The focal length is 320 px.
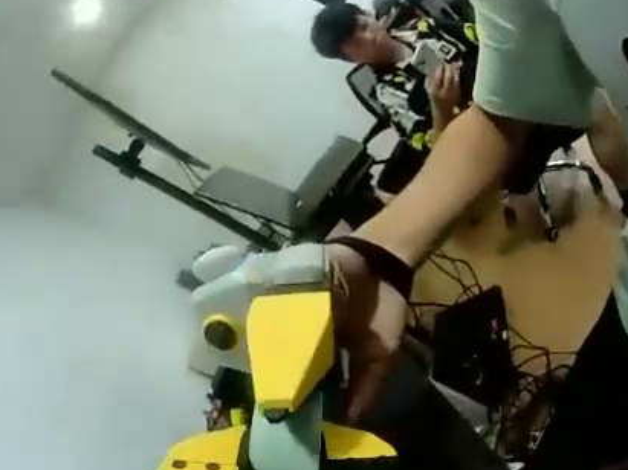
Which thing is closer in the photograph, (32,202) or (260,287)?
(260,287)

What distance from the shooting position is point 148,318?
1.469 meters

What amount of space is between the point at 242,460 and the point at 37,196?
2805mm

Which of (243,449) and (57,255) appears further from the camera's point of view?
(57,255)

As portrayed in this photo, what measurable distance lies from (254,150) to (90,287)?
58.92 inches

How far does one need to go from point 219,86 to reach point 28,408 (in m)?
2.315

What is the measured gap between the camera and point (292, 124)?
7.812 feet

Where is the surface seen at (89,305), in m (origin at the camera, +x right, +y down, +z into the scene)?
(-1.039, 0.301, 1.208)

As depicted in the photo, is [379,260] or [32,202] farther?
[32,202]

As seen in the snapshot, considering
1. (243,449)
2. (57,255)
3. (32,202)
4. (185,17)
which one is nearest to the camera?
(243,449)

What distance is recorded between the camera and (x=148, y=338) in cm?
130.2

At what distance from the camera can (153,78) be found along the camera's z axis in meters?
2.037

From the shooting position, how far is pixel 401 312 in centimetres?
22.9

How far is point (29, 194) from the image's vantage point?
1.733 meters

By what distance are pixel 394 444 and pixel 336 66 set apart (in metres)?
2.650

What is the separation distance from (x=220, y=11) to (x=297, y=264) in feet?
9.097

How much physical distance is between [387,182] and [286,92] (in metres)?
1.195

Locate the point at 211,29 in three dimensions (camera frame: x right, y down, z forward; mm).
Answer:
(-728, -1671, 2096)

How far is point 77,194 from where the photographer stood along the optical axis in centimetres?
199.1

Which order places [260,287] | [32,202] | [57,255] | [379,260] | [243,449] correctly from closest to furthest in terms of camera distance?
[243,449] < [260,287] < [379,260] < [57,255] < [32,202]

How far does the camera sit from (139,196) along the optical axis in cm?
214.2

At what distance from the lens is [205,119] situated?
86.74 inches

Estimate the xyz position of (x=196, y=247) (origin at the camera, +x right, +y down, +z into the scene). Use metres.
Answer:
(-0.874, 0.084, 2.298)
